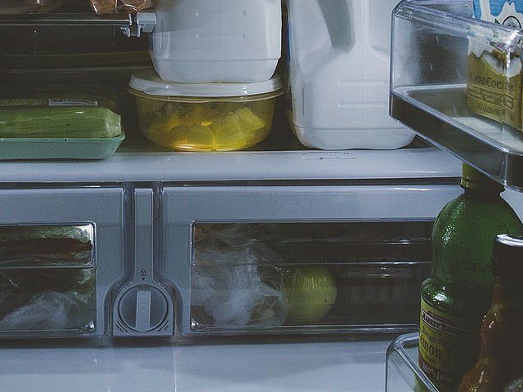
What distance is the second plastic milk jug at <345, 50> from the camera at? Report lengths in m. Roughly is fine. Tell me briefly. -> Around 1.5 m.
What distance is the green styrofoam tray at <27, 149> from the camera at? Report lengths in m. Roughly is fine. Tell me briefly. -> Around 1.5 m.
What distance is the green bottle at <462, 277> from the camera at? Report lengths in m. Roughly is fine. Tell me briefly. -> Around 1.0 m.
What distance is the spot at <402, 308> from the camera at? Report lengths in m. Roughly is fine. Tell me briefly. -> Around 1.5 m.
What distance is the spot at <307, 73> from the camera at? Report lengths in m. Roughly is fine. Tell me briefly. -> Around 1.6 m.
What distance is the spot at <107, 62> from the camera at? Report lengths in m. Roughly is fine. Tell me briefly. -> Around 1.8 m.
Can you tell how far the spot at <357, 91> is from the camera? Report lengths in m. Roughly is fine. Tell me briefly. -> 1.5 m.
Estimate, in the real 3D scene, the distance from the green bottle at <462, 277> to the second plastic milk jug at <345, 50>. Report lengths in m. Roughly is fine. Answer in a sentence. -> I get 0.6 m.
